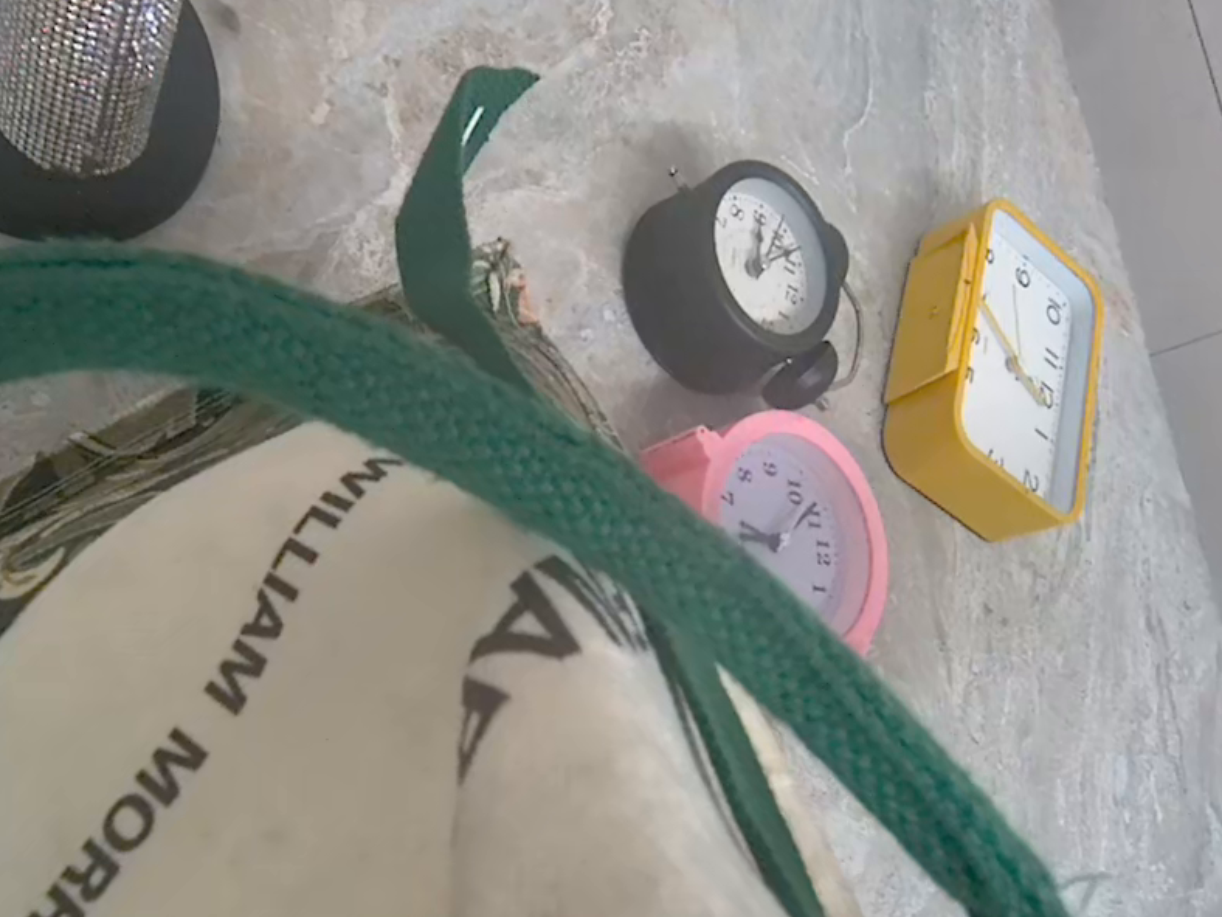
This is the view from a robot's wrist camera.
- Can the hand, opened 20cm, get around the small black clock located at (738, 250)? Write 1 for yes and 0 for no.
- 1
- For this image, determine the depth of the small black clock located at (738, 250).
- Looks like 45.0cm.
